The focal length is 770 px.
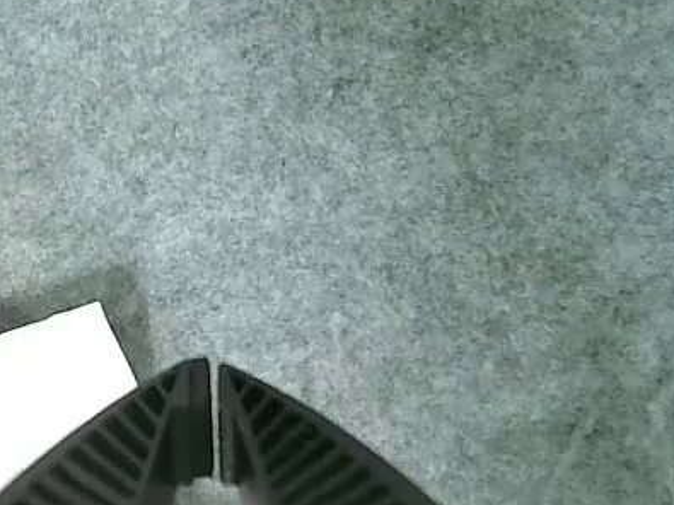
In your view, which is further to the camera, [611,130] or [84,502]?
[611,130]

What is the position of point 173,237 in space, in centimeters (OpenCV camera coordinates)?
(-5.3, -0.5, 24.4)

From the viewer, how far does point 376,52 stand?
9.45 inches

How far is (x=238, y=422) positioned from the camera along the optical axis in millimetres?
115

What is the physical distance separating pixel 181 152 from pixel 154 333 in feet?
0.195

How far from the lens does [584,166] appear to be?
244mm

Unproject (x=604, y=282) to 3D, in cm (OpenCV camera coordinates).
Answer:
(8.2, 0.9, 24.7)

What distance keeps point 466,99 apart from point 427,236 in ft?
0.142

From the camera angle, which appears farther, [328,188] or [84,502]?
[328,188]

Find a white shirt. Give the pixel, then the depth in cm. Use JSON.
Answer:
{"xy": [11, 412], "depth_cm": 21.6}

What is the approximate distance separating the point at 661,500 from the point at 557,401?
0.146 ft

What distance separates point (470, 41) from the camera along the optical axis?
0.788 feet

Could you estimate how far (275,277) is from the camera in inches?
9.68

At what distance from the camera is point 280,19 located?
239mm

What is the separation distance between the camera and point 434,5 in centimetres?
23.9

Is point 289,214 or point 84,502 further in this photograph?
point 289,214

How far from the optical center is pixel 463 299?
247mm

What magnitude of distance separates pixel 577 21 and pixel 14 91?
176 millimetres
